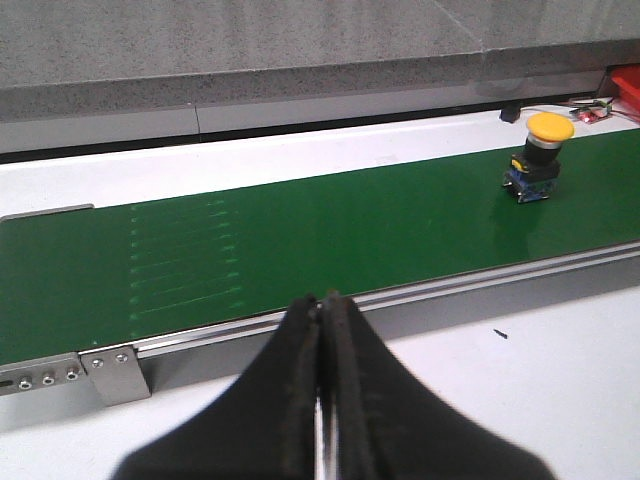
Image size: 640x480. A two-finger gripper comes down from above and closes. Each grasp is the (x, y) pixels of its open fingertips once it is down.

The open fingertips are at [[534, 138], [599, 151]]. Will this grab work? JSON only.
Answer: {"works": false, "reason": "finger_hits_object"}

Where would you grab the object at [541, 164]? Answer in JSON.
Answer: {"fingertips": [[506, 144], [576, 163]]}

